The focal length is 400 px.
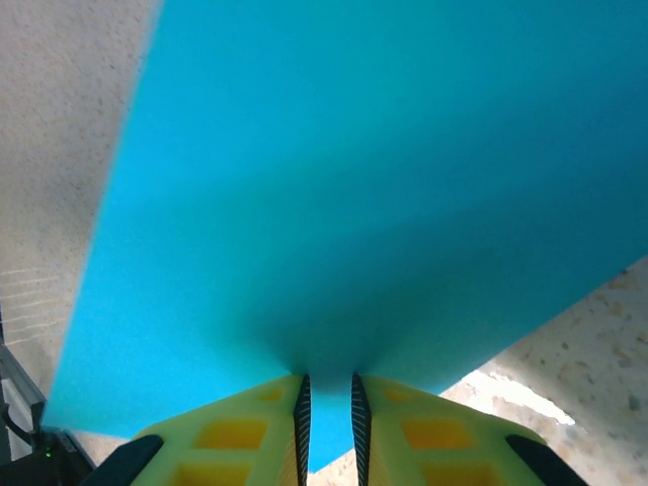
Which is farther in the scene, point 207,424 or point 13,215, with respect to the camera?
point 13,215

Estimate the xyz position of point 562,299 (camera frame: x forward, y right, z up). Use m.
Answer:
(0.088, 0.053, -0.012)

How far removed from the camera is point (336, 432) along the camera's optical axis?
126 millimetres

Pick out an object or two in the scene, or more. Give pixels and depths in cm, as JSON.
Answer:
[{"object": "paper", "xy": [384, 182], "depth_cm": 8.0}]

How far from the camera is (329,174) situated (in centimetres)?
7.9

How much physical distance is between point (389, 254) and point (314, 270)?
17 millimetres

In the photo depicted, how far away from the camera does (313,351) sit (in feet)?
0.326

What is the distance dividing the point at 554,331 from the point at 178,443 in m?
0.084

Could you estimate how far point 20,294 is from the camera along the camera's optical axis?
0.459 meters

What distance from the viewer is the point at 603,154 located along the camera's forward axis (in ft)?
0.244

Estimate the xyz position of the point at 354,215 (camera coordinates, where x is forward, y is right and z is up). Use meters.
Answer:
(0.083, 0.006, 0.007)

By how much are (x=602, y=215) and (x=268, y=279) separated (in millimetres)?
71

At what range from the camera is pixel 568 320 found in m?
0.091

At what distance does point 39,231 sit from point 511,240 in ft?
1.386

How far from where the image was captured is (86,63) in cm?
25.3

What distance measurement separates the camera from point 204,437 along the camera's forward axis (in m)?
0.066

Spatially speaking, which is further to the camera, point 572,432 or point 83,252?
point 83,252

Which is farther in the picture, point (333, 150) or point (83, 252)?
point (83, 252)
